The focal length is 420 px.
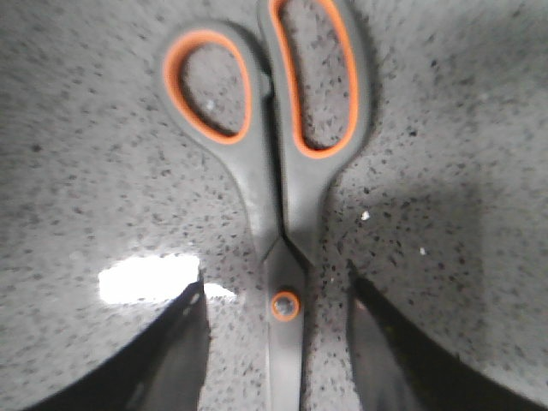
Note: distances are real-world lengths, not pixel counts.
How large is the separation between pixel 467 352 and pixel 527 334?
22 millimetres

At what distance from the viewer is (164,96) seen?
15.5 centimetres

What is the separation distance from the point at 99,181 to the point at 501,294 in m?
0.159

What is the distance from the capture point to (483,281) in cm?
15.5

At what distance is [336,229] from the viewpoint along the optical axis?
160 mm

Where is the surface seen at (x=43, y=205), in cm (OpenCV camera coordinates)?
(-9.4, 0.4, 17.0)

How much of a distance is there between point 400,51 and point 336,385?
128 millimetres

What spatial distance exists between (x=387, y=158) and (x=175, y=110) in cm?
8.1

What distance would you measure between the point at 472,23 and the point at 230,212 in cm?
11.4

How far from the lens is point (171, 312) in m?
0.093

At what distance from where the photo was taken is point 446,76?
0.156 meters

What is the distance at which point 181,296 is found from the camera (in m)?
0.103

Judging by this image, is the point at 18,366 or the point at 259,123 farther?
the point at 18,366

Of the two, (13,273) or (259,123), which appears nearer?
(259,123)

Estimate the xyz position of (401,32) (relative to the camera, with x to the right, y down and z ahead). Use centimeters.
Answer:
(4.6, -6.1, 15.7)

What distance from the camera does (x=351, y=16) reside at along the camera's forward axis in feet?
0.505

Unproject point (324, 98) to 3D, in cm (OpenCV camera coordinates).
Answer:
(1.8, -3.7, 15.8)

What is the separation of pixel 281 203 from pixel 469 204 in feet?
0.227

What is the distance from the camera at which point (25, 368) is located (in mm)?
171

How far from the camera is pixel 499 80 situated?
0.505ft
